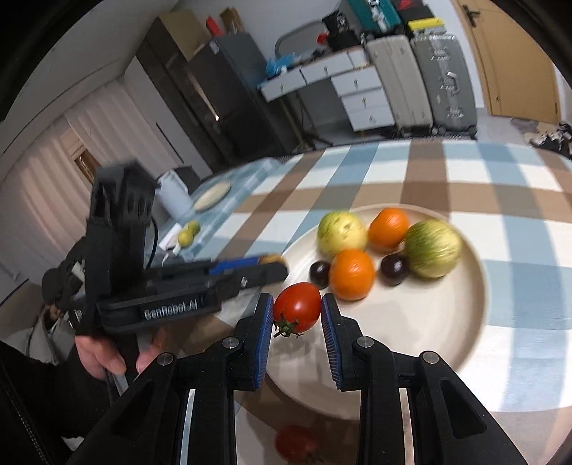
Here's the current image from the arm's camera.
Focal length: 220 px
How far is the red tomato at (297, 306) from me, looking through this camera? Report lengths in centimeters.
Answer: It's 11.3 centimeters away.
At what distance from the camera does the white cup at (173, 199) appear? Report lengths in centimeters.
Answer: Roughly 94.6 centimeters from the viewpoint.
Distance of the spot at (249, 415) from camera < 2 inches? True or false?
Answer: false
